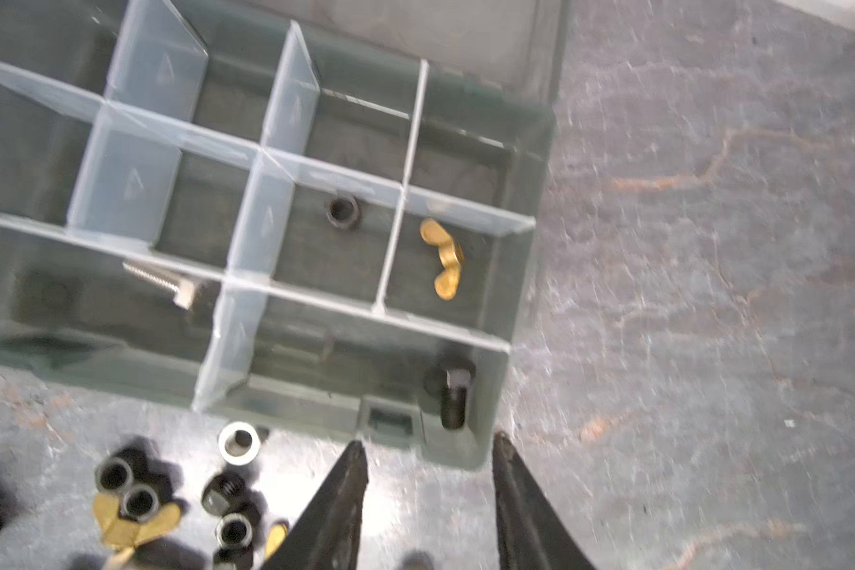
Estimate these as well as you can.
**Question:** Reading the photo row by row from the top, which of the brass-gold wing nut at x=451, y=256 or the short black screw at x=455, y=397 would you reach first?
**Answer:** The brass-gold wing nut.

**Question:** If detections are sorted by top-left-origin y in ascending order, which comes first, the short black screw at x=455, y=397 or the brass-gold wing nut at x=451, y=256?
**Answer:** The brass-gold wing nut.

